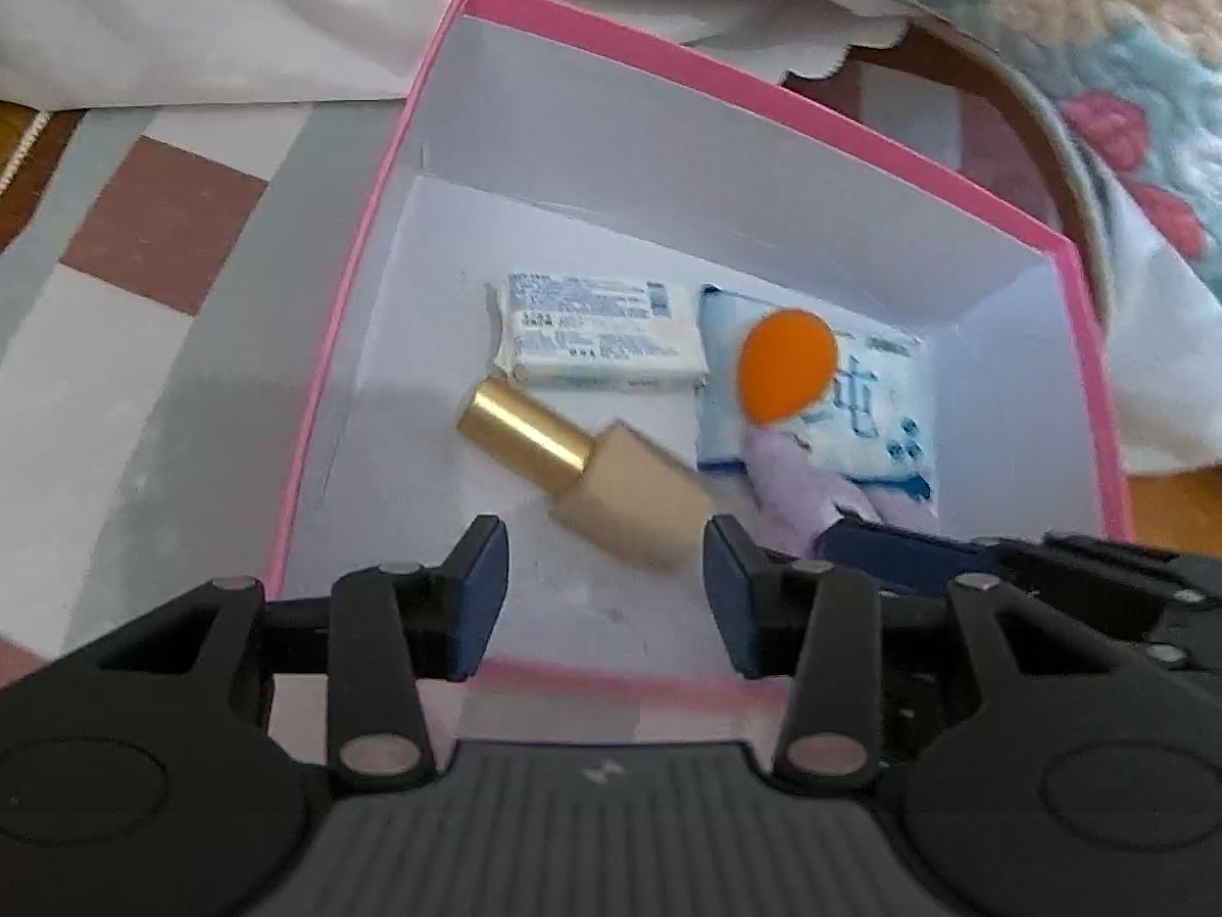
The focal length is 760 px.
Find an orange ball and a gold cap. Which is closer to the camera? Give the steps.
Orange ball: pixel (786, 359), depth ≈ 28.1 cm
Gold cap: pixel (508, 424), depth ≈ 24.7 cm
Compare the depths: 24.7 < 28.1
Closer to the camera: gold cap
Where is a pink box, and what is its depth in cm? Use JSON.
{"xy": [559, 138], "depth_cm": 28.1}
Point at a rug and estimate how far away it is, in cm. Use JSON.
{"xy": [83, 451], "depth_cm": 21.1}
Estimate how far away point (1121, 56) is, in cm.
23.0
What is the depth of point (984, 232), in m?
0.293
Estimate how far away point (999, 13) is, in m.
0.254
